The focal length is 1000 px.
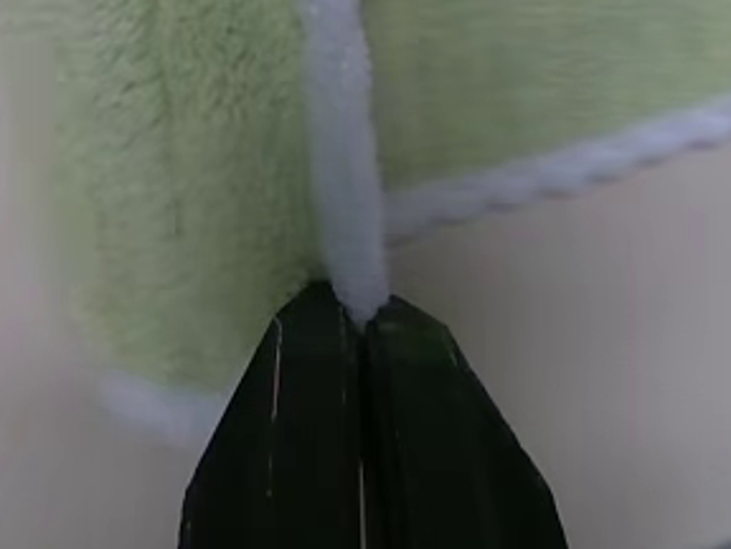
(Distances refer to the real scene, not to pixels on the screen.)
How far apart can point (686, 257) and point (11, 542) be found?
13.2cm

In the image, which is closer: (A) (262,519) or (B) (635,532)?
(A) (262,519)

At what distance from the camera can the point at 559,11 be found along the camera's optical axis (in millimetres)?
173

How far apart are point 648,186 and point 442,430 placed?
104mm

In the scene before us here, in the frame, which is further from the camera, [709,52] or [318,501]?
[709,52]

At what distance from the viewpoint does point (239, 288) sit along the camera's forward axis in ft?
0.496

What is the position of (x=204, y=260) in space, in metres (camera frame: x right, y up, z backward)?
(-0.024, 0.002, -0.151)

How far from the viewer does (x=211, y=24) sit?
0.464 feet

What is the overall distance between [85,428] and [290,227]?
52 millimetres

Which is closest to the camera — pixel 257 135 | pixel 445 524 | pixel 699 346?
pixel 445 524

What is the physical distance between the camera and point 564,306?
189mm

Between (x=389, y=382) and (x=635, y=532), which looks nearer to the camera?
(x=389, y=382)

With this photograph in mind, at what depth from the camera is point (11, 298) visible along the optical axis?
15.7cm

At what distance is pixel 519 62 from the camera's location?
0.568ft

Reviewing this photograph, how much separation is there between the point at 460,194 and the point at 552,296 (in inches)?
1.07

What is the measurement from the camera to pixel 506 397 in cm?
19.1

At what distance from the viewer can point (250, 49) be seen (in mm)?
143

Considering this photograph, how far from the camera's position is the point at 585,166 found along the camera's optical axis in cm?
18.2

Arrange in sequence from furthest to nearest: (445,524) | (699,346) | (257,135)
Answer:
1. (699,346)
2. (257,135)
3. (445,524)

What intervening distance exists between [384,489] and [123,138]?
0.075 m

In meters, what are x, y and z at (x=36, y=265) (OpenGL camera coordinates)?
(-0.053, 0.001, -0.157)

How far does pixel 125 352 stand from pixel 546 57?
0.086 metres

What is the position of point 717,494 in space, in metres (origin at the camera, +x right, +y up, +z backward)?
(0.069, -0.044, -0.212)
